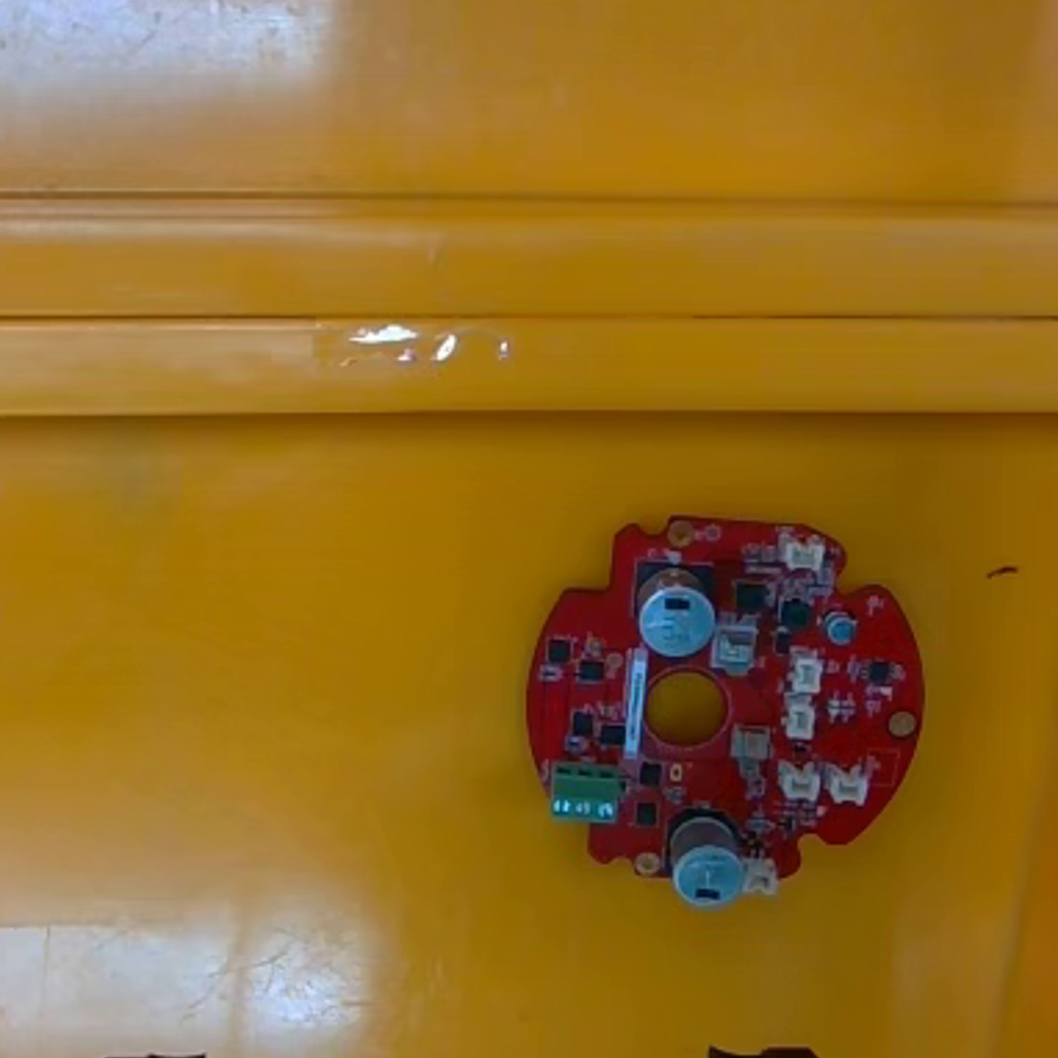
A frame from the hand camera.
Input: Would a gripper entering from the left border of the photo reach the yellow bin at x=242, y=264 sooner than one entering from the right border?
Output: yes
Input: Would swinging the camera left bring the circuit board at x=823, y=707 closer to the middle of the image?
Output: no
